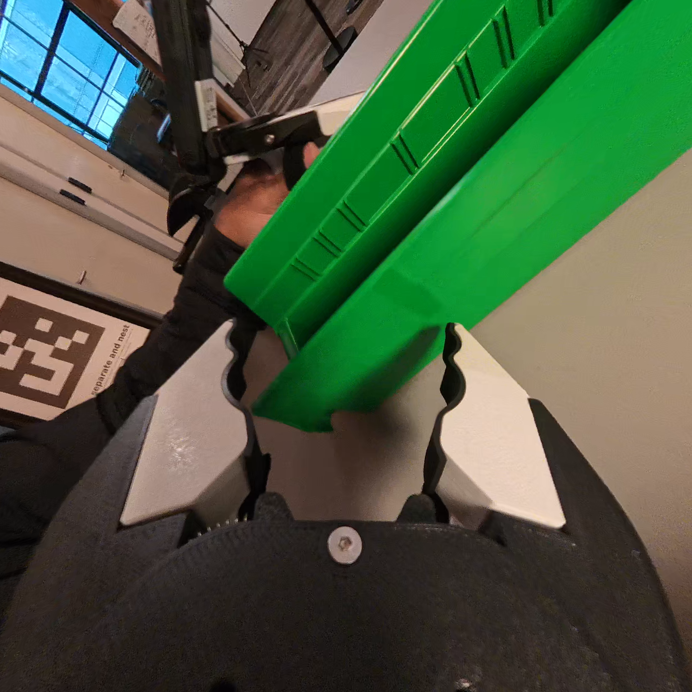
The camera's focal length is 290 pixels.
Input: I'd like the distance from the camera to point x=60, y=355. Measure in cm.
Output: 49.6 centimeters
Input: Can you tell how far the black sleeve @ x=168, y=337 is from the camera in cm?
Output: 30.4 centimeters
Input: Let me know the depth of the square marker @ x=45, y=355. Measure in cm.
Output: 49.0 centimeters
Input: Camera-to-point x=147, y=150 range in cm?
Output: 369.8 centimeters
